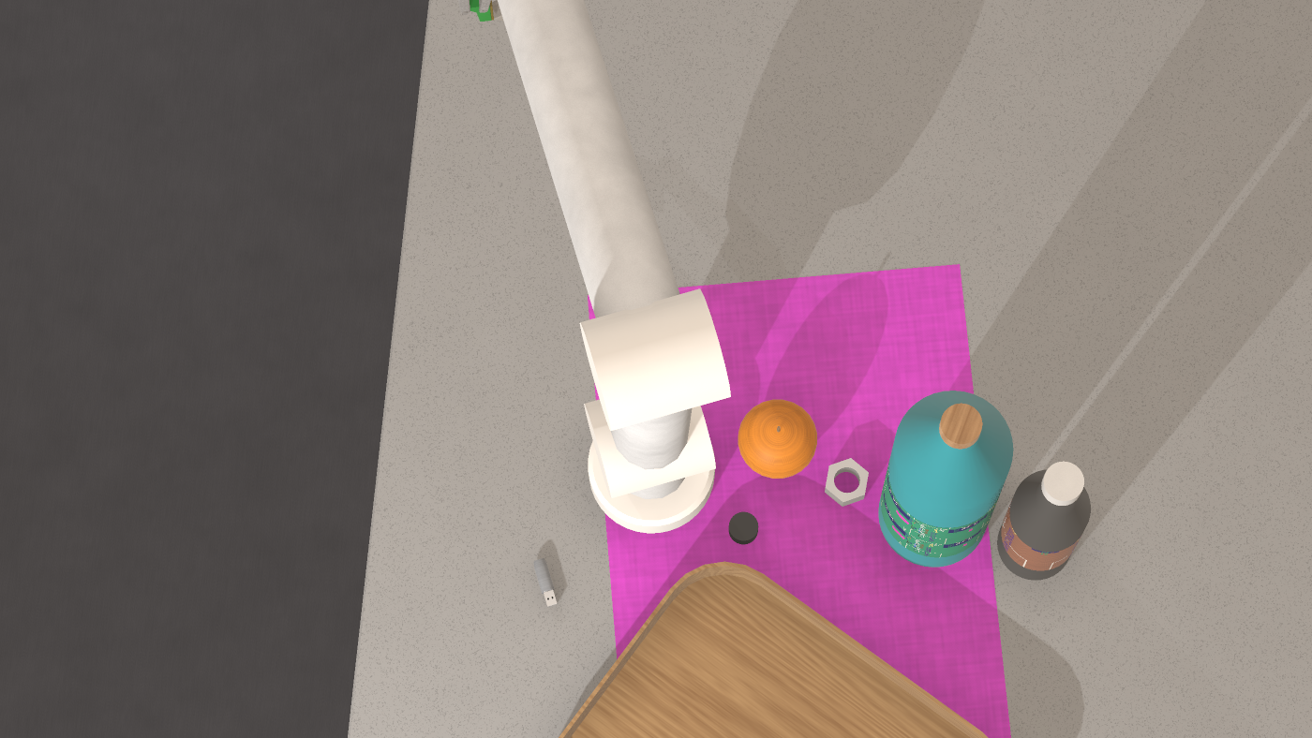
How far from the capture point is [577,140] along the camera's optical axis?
95.45 inches

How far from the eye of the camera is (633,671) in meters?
2.78

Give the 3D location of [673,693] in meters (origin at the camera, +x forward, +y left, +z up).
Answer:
(2.773, -0.014, -0.257)

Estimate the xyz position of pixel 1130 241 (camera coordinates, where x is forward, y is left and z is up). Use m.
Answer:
(2.864, -0.388, 0.105)

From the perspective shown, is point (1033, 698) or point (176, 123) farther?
point (176, 123)

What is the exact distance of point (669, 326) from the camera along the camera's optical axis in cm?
232.4

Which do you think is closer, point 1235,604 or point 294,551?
point 1235,604

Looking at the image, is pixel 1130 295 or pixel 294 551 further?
pixel 294 551

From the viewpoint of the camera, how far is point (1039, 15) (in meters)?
2.91

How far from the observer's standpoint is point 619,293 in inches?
92.72

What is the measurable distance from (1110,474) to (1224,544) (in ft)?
0.35

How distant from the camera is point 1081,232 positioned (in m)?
2.87

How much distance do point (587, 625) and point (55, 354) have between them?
1198 millimetres

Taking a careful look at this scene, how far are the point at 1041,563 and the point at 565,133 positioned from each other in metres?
0.56

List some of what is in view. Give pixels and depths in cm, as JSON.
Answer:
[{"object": "nut", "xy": [850, 468], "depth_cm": 280.5}]

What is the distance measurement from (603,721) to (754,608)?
0.15 meters

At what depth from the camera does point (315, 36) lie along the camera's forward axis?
3.89 metres

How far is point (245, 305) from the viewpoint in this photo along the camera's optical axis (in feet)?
12.52
